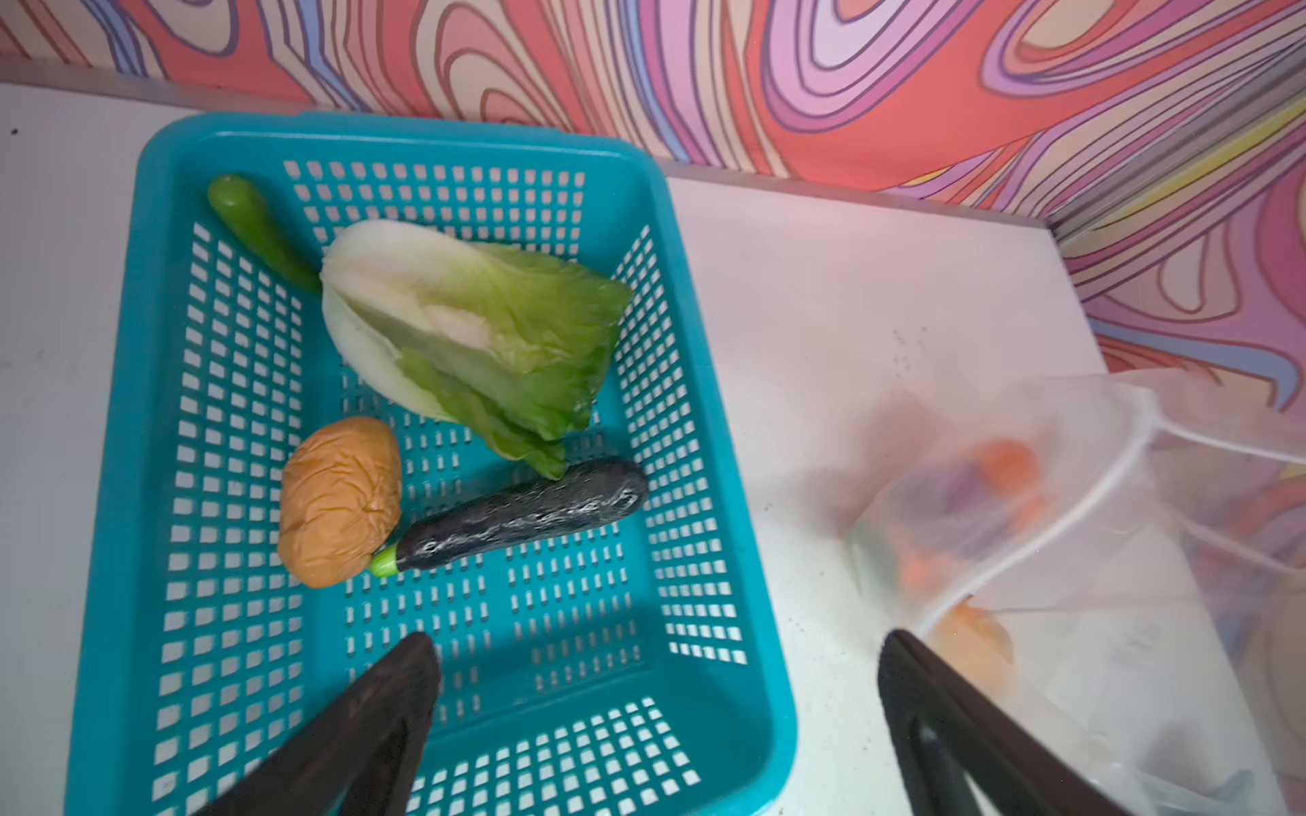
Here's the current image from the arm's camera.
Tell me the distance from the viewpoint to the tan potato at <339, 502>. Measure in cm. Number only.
23.0

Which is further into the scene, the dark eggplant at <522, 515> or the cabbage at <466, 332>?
dark eggplant

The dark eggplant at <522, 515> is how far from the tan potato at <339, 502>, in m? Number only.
0.093

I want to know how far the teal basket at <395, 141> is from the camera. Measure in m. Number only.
0.256

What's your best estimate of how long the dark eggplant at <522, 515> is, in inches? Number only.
6.4

